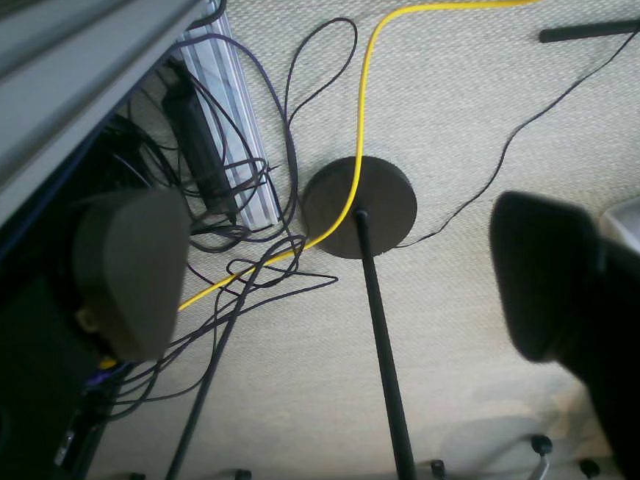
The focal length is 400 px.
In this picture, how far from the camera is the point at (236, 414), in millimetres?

1301

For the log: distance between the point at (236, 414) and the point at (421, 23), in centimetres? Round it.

120

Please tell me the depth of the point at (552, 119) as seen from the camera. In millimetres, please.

682

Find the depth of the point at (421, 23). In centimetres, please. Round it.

58

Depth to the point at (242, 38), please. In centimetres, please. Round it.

59

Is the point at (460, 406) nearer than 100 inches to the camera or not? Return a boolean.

true

